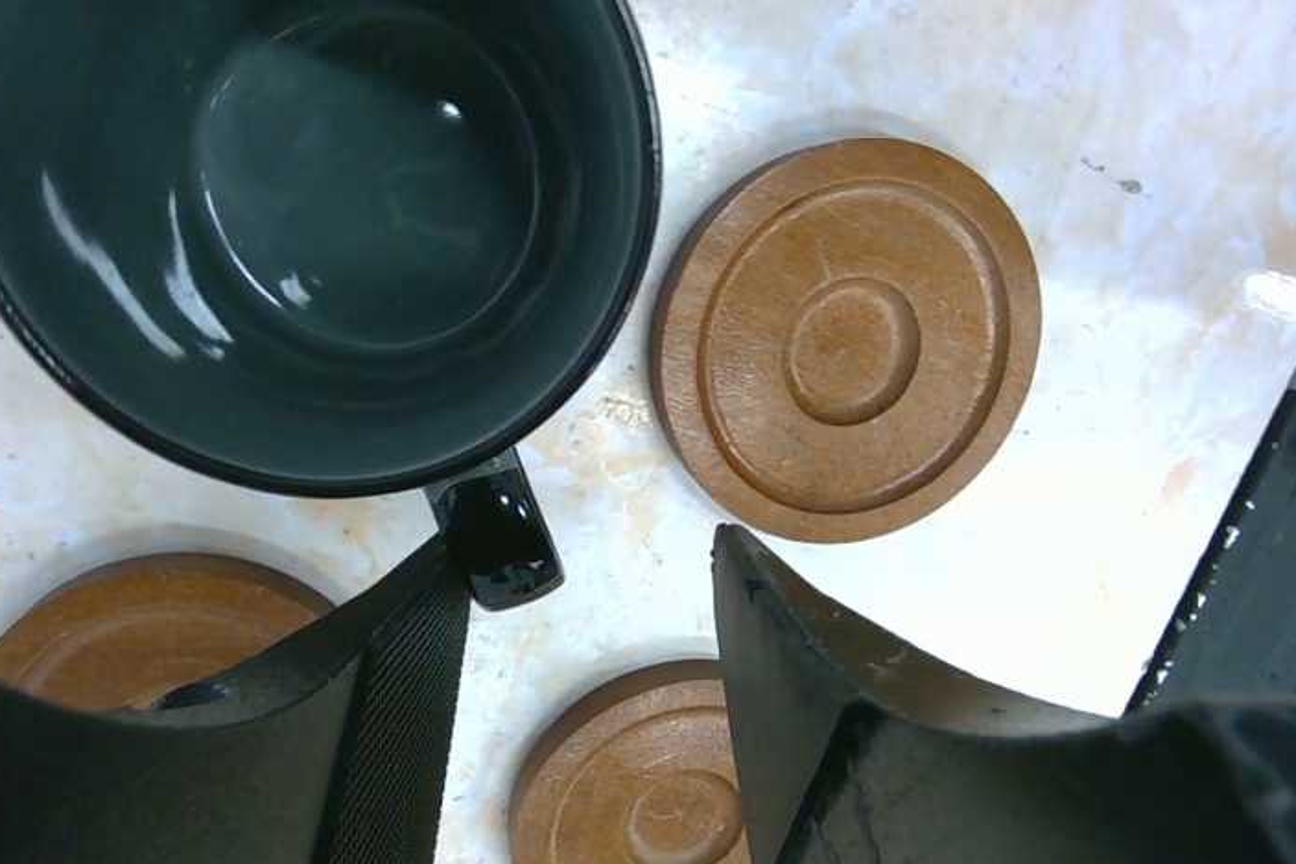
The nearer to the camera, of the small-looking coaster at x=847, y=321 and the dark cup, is the dark cup.
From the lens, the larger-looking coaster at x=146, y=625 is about 0.204 metres away.
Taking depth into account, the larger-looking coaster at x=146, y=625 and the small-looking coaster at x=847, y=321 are 0.202 metres apart.
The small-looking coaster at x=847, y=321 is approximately 0.110 metres in width.
